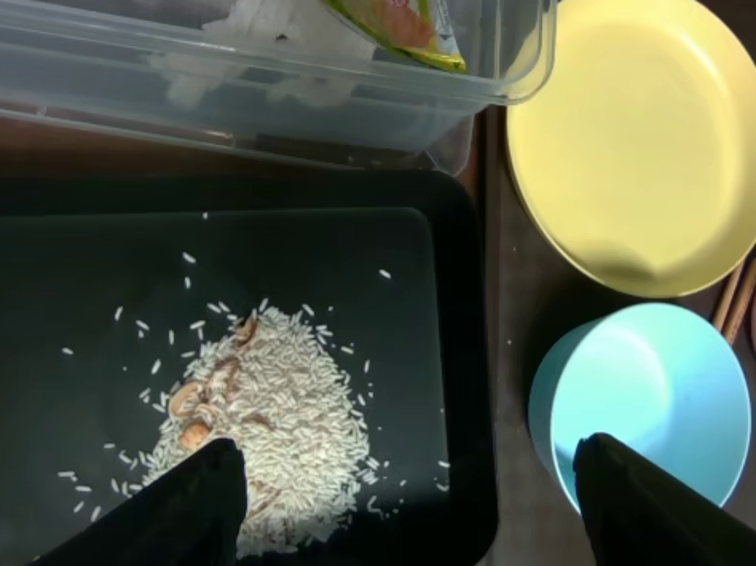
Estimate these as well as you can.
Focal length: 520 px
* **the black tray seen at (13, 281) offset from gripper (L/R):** 174 mm left
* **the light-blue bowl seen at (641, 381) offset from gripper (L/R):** 135 mm right
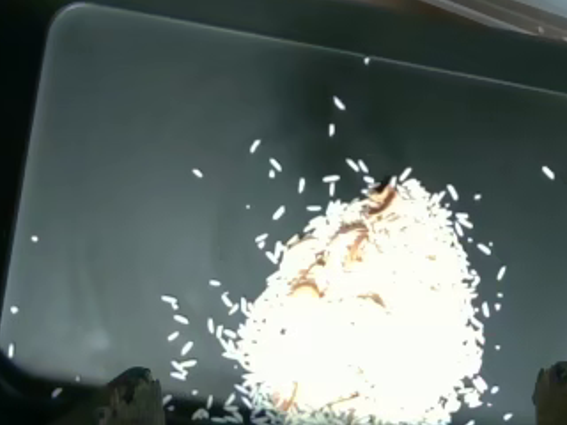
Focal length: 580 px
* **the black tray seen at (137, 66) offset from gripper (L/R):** 86 mm left
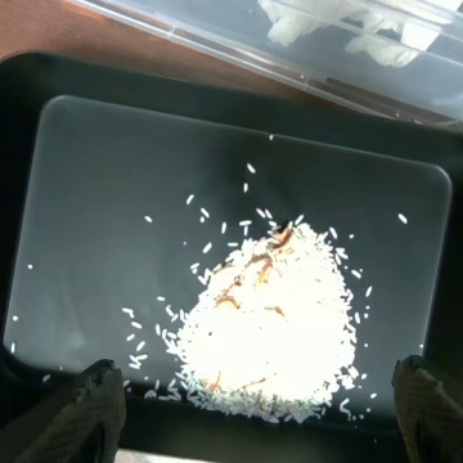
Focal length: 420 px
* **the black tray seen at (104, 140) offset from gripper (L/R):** 86 mm left
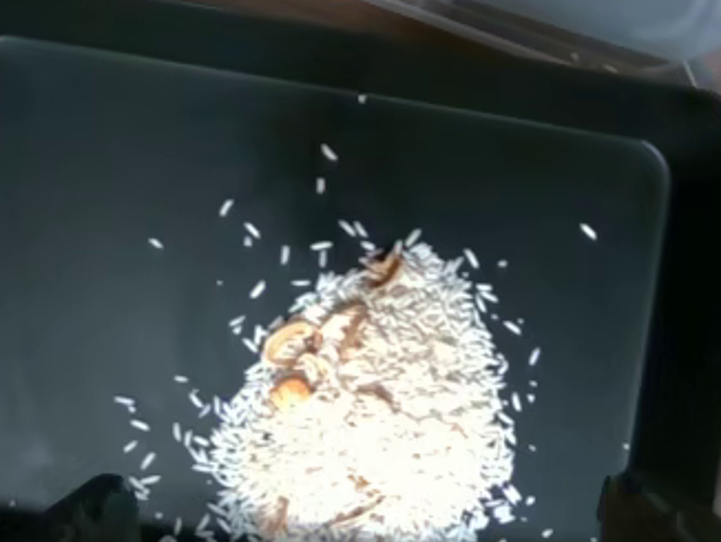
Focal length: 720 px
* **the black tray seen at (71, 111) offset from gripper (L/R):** 98 mm left
